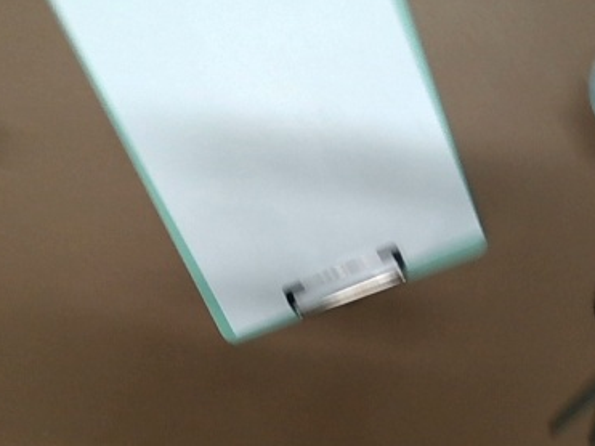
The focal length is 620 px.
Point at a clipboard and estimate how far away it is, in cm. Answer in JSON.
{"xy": [255, 114], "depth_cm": 44.8}
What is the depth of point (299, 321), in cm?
50.8
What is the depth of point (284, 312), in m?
0.504
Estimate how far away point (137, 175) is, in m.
0.473
